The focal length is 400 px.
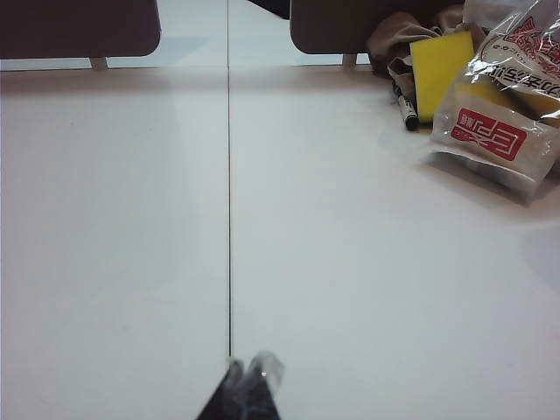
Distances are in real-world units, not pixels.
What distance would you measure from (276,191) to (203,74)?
34.1cm

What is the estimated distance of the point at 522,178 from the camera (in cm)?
35.1

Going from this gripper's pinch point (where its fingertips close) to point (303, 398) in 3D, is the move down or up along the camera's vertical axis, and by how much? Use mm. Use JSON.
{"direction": "down", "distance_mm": 63}

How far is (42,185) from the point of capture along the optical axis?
36.7cm

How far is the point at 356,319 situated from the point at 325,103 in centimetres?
36.3

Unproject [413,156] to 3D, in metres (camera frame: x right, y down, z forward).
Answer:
(0.138, -0.057, 0.429)

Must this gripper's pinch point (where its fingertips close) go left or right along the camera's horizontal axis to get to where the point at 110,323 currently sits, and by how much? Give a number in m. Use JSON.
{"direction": "left", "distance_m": 0.099}

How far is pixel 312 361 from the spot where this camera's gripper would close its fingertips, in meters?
0.143

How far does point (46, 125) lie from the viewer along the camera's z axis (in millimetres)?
467

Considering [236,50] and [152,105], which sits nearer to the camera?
[152,105]

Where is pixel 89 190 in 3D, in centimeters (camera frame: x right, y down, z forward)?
(-17.8, -1.7, 36.3)

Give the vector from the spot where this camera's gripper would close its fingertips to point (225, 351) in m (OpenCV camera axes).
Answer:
(-0.026, 0.046, 0.136)

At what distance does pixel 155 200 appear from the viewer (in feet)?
1.154

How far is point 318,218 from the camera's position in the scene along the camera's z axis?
1.105ft

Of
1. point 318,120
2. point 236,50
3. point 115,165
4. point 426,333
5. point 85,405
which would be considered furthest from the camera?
point 236,50

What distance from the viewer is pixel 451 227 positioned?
0.330 m

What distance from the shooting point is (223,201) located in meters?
0.353

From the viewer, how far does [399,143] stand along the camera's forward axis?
0.454 meters

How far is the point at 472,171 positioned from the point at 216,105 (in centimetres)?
32.1

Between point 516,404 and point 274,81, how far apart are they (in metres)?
0.520

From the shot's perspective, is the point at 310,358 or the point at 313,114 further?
the point at 313,114

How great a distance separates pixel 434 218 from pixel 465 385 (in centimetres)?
15.4

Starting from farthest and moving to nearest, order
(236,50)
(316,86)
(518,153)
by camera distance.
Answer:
1. (236,50)
2. (316,86)
3. (518,153)

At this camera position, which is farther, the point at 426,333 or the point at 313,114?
the point at 313,114

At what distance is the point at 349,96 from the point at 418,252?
1.075ft

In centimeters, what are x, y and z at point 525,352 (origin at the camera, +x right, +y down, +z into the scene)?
(14.2, 8.5, 23.5)

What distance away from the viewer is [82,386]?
0.213 m
